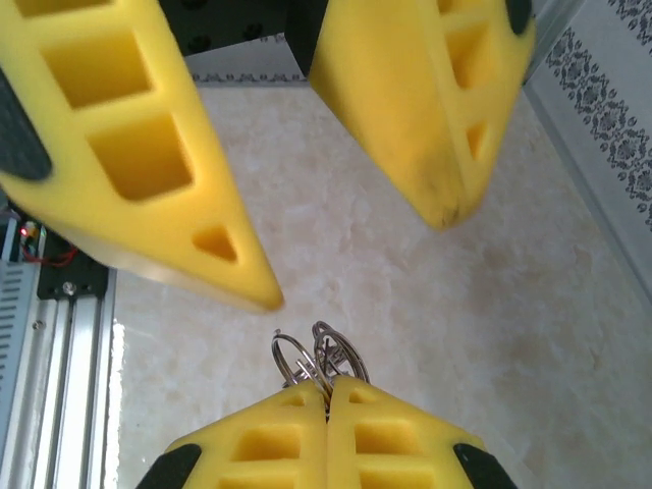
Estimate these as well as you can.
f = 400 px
Determine whether point (264, 278) is positioned farther from the camera than point (165, 346). Write 1 for yes and 0 for no.
0
Check whether the distance from the camera to point (121, 315) is below 1 m. Write 1 for yes and 0 for no.
1
Would you say point (150, 291) or point (61, 459) is farther from the camera?
point (150, 291)
Depth to point (623, 158), please. [metres]
0.627 m
